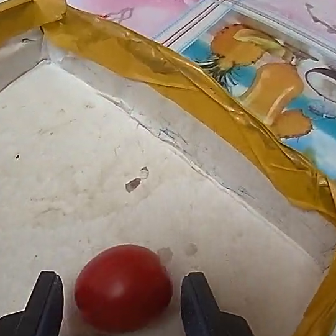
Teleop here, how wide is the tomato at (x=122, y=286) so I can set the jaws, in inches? around 1.3in
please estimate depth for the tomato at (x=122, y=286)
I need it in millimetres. around 115mm
